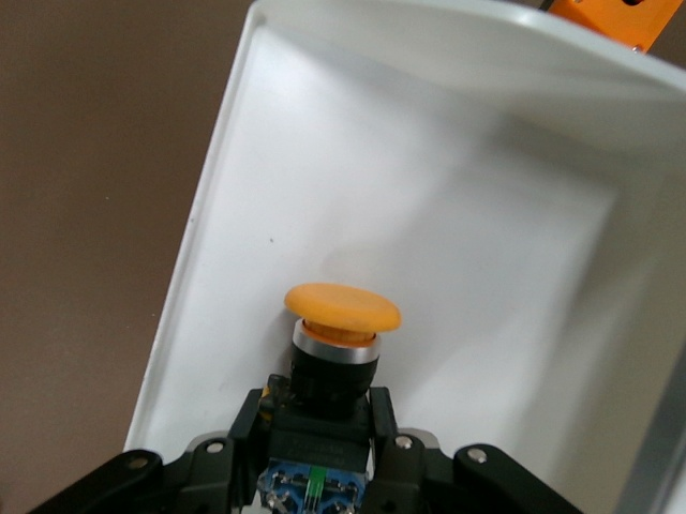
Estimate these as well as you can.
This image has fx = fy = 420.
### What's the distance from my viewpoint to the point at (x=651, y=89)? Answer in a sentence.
The distance between the lens and the point at (x=651, y=89) is 113 millimeters.

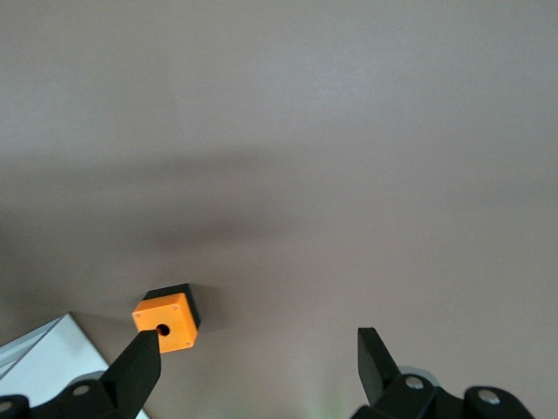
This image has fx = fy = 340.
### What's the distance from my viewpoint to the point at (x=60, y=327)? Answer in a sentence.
The distance between the lens and the point at (x=60, y=327) is 530 millimeters.

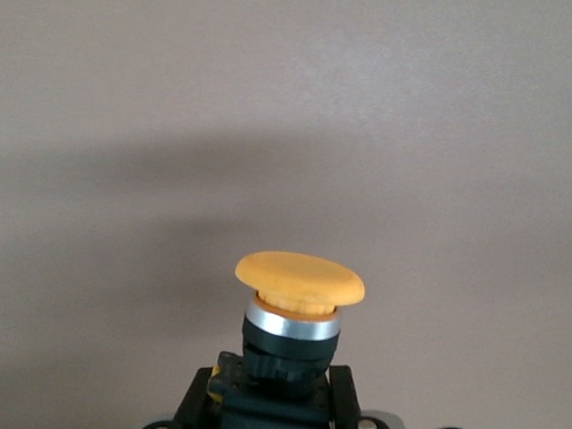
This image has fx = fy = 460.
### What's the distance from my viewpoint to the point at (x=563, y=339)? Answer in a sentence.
The distance between the lens and the point at (x=563, y=339) is 324 millimeters.

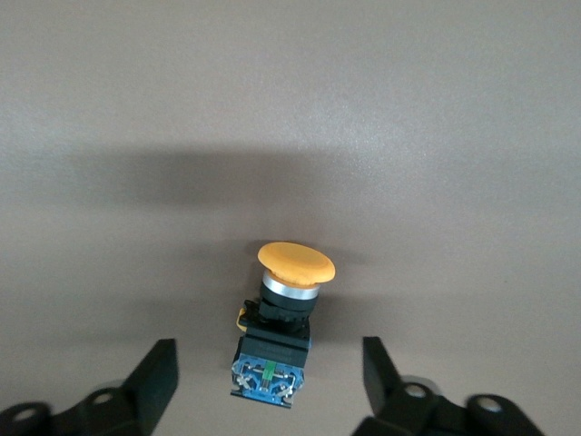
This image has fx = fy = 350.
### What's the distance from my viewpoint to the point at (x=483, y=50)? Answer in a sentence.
The distance between the lens and the point at (x=483, y=50) is 177 millimeters.

